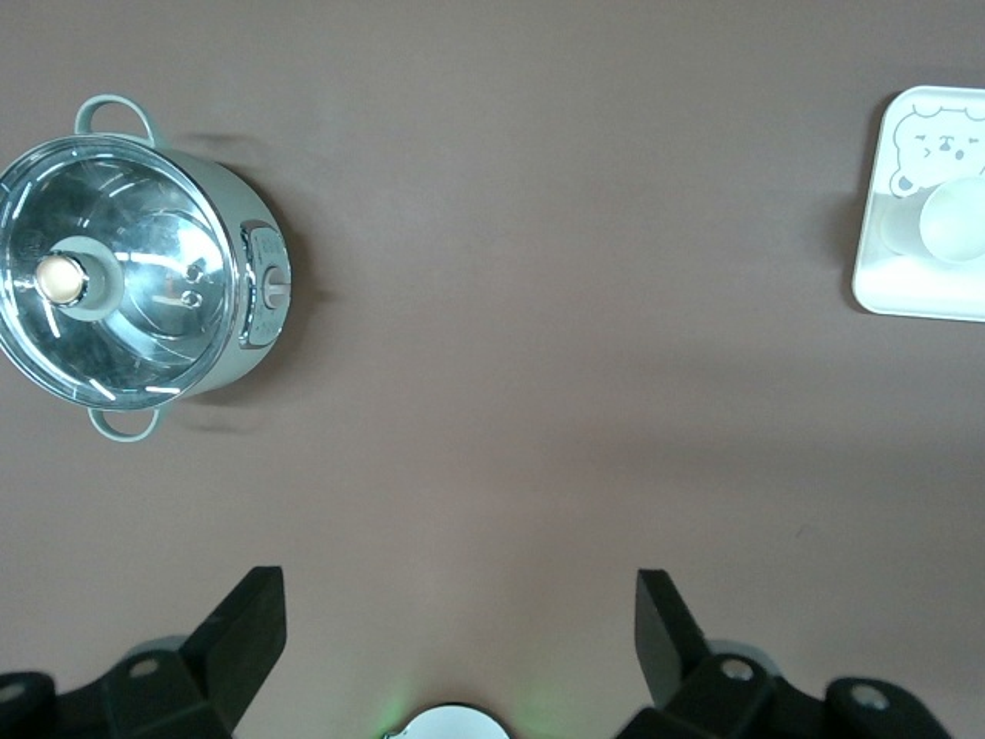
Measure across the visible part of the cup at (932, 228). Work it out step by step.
True size ≈ 6.0 cm
Edges: (932, 188), (932, 257)
Size in the image = 257 − 188 = 69 px
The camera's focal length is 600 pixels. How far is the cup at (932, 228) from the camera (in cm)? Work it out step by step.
Depth = focal length × true size / size in the image = 600 × 6.0 / 69 = 52.2 cm
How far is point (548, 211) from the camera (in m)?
0.62
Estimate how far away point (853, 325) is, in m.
0.63
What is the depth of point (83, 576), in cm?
73.0
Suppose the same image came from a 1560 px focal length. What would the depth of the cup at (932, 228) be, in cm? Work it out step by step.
Depth = focal length × true size / size in the image = 1560 × 6.0 / 69 = 135.7 cm
